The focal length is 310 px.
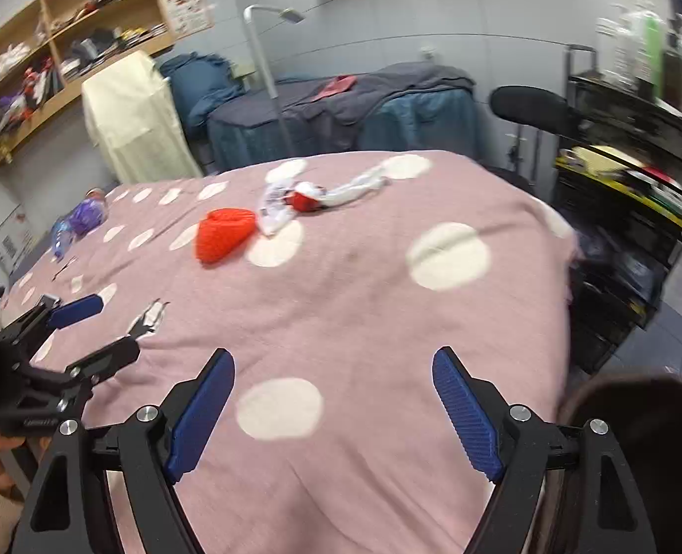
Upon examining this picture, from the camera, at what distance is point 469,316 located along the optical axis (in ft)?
0.654

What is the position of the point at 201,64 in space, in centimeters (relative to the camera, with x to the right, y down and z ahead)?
(-114.4, -175.9, 187.8)

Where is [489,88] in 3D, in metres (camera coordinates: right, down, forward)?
(0.581, -0.732, 0.919)

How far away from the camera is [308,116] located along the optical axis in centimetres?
76.6

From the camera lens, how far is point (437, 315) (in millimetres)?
212

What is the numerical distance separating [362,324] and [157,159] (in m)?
1.524

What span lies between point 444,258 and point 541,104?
0.812 metres

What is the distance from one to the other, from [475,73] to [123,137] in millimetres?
1625

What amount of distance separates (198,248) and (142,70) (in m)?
1.522

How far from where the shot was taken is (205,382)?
0.286ft

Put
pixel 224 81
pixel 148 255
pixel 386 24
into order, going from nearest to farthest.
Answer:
1. pixel 148 255
2. pixel 386 24
3. pixel 224 81

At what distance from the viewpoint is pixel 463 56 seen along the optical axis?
0.908 metres

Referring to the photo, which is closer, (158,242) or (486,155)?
(158,242)

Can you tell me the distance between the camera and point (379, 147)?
773mm

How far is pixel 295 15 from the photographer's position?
0.797 meters

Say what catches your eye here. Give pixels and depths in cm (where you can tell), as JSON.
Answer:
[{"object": "purple wad", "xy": [84, 215], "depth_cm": 66.6}, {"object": "brown bin", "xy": [631, 384]}, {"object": "orange foam net", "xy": [225, 232]}]

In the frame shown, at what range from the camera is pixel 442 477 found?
0.128 m

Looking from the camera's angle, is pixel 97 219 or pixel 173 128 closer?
pixel 97 219
